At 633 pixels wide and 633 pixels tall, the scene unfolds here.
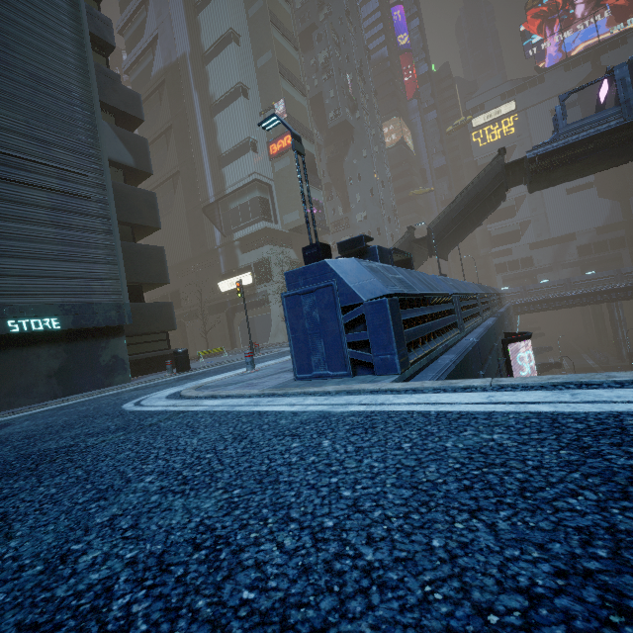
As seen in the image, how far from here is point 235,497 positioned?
73.5 inches

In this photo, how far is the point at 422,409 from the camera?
289cm

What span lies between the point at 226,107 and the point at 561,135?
105 feet

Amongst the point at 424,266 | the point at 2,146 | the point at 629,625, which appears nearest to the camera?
the point at 629,625

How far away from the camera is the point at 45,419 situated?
6285 millimetres

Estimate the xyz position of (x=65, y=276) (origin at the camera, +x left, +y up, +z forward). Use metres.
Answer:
(8.33, 1.33, 10.52)

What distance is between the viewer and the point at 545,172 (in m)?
19.8

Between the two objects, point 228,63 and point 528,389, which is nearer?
point 528,389

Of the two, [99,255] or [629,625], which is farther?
[99,255]

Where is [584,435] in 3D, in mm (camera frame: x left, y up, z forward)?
(-1599, -712, 1892)

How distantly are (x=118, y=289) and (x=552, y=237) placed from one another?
86.1m

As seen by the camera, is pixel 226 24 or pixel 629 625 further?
pixel 226 24

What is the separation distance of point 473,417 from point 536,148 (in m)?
23.7

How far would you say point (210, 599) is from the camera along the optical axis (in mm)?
1144

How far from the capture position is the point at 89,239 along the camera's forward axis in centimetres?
1129

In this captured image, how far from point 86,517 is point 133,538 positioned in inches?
22.1

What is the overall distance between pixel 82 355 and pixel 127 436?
901cm

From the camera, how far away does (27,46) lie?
1066cm

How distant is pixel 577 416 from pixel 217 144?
136 feet

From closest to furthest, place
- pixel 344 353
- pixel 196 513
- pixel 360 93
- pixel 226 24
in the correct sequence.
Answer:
pixel 196 513, pixel 344 353, pixel 226 24, pixel 360 93

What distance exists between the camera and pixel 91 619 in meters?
1.15

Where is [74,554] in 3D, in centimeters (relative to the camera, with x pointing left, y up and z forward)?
(120, -118, 157)

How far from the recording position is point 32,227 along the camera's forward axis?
998cm
